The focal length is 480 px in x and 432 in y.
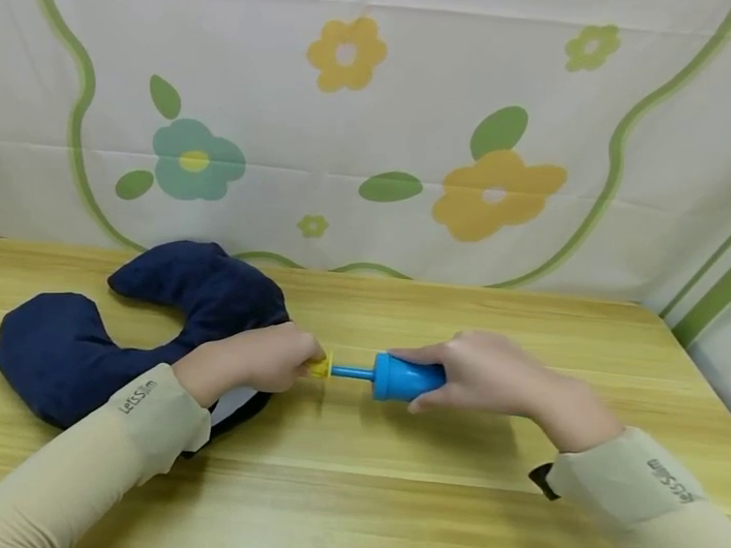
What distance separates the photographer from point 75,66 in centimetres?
48.4

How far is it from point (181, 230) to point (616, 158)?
550 millimetres

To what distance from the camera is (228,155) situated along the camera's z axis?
578mm

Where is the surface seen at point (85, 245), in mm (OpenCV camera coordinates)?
(-411, -48, 646)

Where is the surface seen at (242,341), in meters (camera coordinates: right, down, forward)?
(-0.103, 0.064, 0.394)

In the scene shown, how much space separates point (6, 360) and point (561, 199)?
67.6 cm

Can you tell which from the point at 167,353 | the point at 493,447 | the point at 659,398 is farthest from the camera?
the point at 659,398

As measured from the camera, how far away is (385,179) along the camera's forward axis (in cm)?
62.0

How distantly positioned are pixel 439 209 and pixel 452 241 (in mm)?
61

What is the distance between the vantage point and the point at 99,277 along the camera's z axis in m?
0.603

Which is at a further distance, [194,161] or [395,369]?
[194,161]

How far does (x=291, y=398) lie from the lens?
53.3 centimetres

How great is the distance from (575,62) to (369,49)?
0.680 feet

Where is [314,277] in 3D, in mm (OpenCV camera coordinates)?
(-75, 5, 705)

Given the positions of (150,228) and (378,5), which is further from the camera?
(150,228)

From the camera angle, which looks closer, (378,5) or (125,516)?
(125,516)

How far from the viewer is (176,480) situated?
0.433 meters

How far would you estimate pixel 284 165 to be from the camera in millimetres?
594

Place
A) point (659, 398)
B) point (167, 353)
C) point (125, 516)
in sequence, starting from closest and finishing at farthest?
point (125, 516)
point (167, 353)
point (659, 398)

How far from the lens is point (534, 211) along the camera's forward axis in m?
0.676

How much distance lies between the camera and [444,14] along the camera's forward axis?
1.614 feet

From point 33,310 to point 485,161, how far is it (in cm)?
55.6

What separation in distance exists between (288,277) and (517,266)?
0.321 meters
